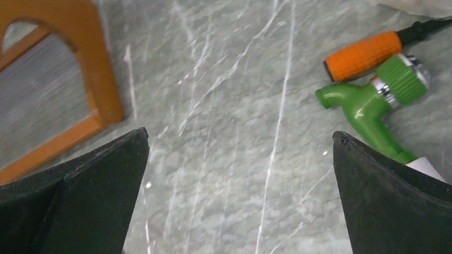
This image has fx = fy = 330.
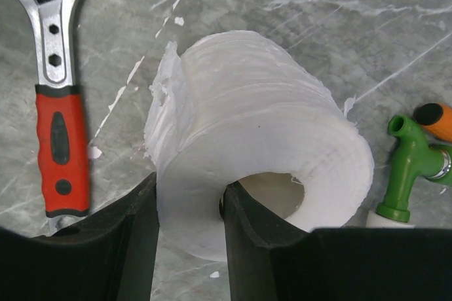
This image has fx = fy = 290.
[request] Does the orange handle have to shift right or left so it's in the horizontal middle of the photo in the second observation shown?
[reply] Right.
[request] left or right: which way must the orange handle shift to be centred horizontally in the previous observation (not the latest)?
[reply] Left.
